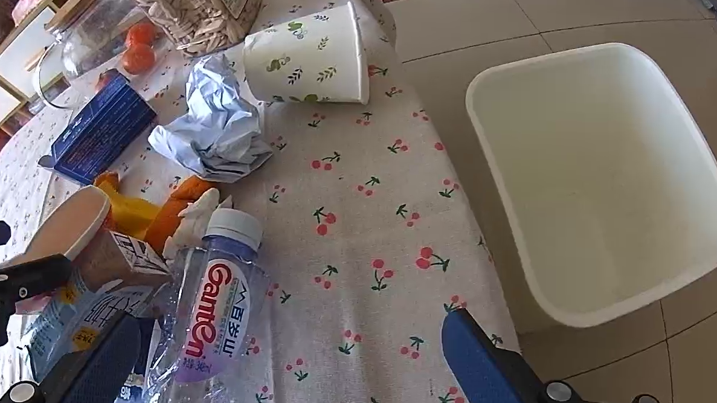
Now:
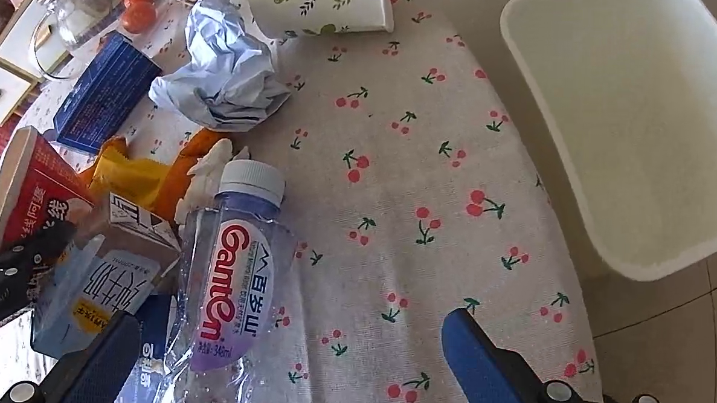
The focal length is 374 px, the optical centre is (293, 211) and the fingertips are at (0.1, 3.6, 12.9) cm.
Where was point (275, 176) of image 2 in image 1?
[254, 225]
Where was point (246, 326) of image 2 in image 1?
[224, 348]
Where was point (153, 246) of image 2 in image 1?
[146, 276]
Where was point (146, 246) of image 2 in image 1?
[139, 276]
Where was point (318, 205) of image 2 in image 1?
[289, 253]
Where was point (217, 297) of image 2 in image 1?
[202, 322]
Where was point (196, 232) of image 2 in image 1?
[185, 267]
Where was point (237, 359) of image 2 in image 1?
[213, 377]
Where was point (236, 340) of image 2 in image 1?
[215, 359]
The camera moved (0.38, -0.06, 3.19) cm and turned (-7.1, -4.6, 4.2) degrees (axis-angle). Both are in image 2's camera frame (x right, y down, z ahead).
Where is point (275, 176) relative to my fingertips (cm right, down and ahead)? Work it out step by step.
In image 1: (254, 225)
Lens distortion: small
Without the rotation = (254, 225) rotated by (7.1, 4.6, -4.2) degrees = (284, 180)
Shift in x = 284 − 275 = 9 px, too small to triangulate
Depth ≈ 17.8 cm
Right of the camera = (x − centre x) × depth ÷ focal length = (275 − 293) × 17.8 ÷ 374 = -0.9 cm
Down from the camera = (y − centre y) × depth ÷ focal length = (176 − 211) × 17.8 ÷ 374 = -1.7 cm
Offset = (right, down, depth) − fingertips = (-0.9, -1.7, 17.8) − (0.1, 3.6, 12.9) = (-1.0, -5.3, 4.9) cm
Between the fingers? no
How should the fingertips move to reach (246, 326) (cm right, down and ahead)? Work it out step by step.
In image 1: (224, 348)
Lens distortion: too large to triangulate
Depth ≈ 14.2 cm
Right of the camera = (x − centre x) × depth ÷ focal length = (246 − 293) × 14.2 ÷ 374 = -1.8 cm
Down from the camera = (y − centre y) × depth ÷ focal length = (326 − 211) × 14.2 ÷ 374 = 4.4 cm
Offset = (right, down, depth) − fingertips = (-1.8, 4.4, 14.2) − (0.1, 3.6, 12.9) = (-1.9, 0.8, 1.3) cm
Between the fingers? maybe
